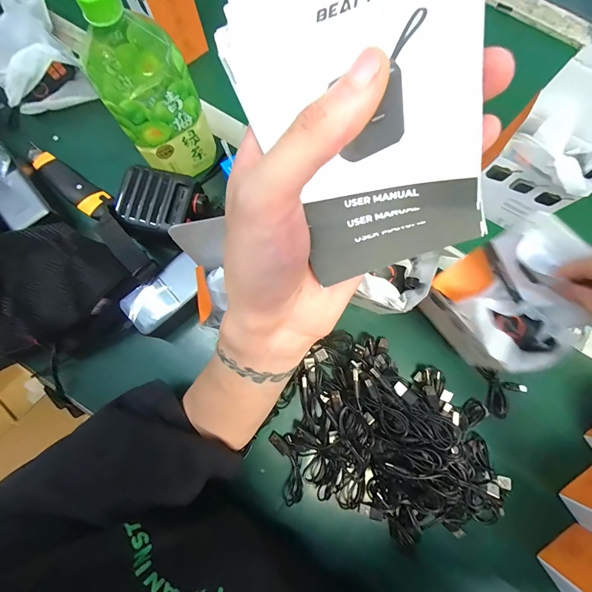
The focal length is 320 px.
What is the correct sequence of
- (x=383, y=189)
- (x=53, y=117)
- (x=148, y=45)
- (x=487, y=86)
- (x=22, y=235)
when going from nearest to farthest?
(x=487, y=86)
(x=383, y=189)
(x=148, y=45)
(x=22, y=235)
(x=53, y=117)

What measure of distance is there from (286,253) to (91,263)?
0.319 meters

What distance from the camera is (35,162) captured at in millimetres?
432

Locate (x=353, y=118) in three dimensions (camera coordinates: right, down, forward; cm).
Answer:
(1.9, -5.7, 10.4)

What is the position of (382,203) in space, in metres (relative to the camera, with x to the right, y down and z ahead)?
(0.035, -0.038, 0.132)

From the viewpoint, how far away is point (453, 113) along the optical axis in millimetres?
106

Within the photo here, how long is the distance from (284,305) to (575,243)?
22.3 centimetres

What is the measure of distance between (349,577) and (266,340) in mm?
391

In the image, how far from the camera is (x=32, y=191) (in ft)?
1.285

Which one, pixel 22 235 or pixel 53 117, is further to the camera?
pixel 53 117

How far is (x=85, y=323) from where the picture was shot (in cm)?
37.1

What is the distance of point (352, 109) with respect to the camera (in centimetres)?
10.2

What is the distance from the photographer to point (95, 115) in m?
0.454

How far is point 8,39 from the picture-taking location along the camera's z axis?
1.395 ft

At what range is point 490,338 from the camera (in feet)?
0.914

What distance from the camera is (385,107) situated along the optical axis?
0.113 m

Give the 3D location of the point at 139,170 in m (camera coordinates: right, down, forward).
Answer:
(-0.189, -0.152, 0.391)

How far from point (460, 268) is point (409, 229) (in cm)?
20.7

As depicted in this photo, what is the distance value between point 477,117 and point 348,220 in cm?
5.5

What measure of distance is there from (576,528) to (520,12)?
0.712m

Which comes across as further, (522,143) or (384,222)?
(522,143)

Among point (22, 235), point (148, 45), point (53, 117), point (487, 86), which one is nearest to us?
point (487, 86)

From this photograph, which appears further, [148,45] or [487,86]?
[148,45]
